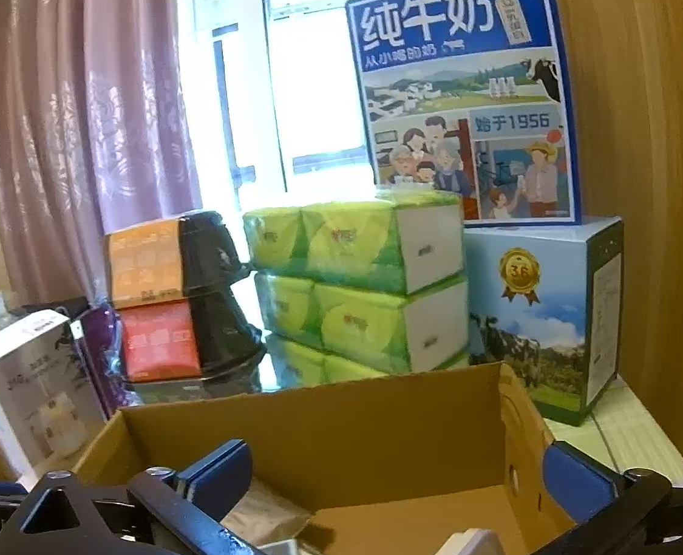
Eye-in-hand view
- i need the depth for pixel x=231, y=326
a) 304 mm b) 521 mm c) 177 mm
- b) 521 mm
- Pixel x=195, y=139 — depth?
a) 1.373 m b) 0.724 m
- a) 1.373 m
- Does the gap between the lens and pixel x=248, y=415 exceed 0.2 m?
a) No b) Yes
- b) Yes
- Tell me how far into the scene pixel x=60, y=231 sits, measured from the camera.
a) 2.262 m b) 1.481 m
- b) 1.481 m
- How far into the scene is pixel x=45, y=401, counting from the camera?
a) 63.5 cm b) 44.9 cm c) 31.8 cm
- b) 44.9 cm
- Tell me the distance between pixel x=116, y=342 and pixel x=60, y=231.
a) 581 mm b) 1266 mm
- b) 1266 mm
